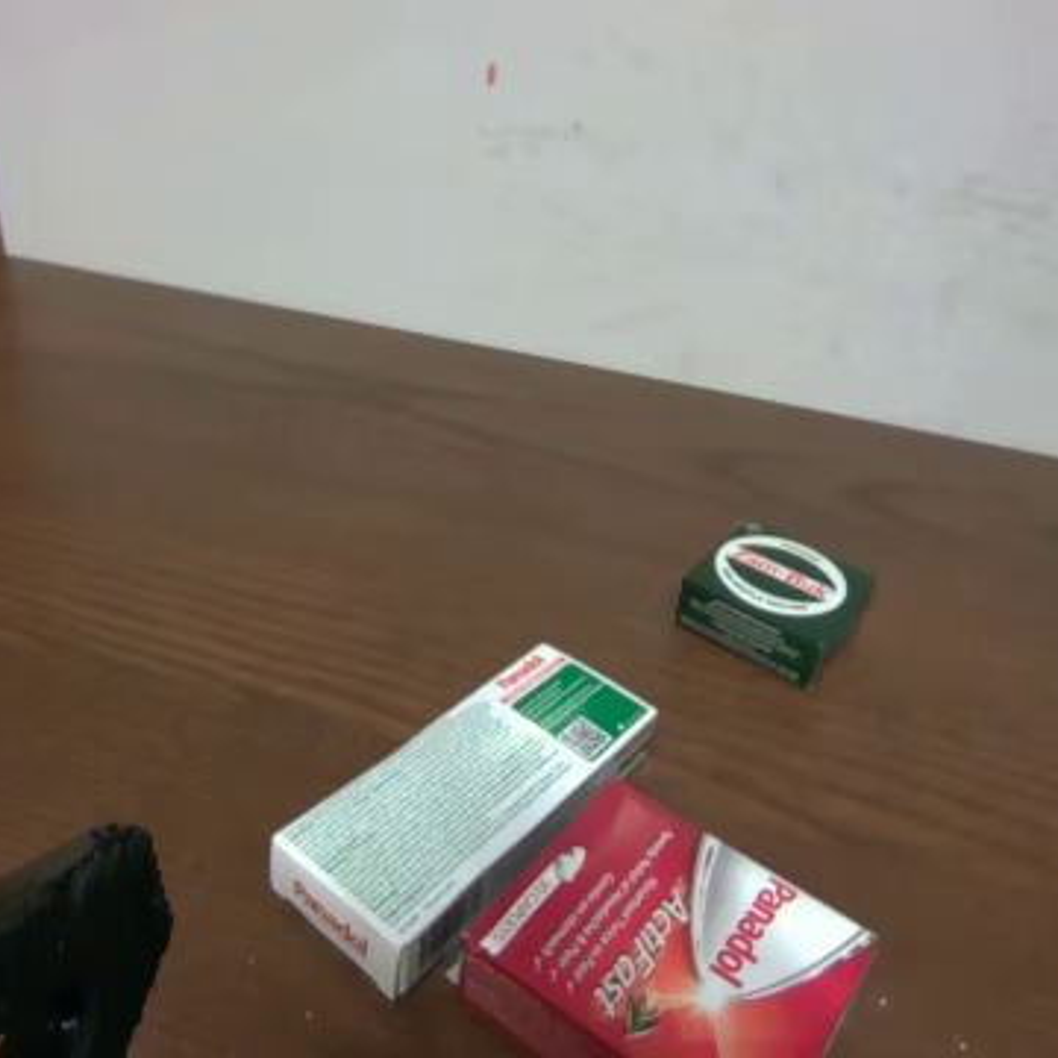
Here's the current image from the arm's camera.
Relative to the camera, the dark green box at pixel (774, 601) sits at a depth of 38.3 cm.
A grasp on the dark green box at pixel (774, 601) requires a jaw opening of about 6.6 cm.
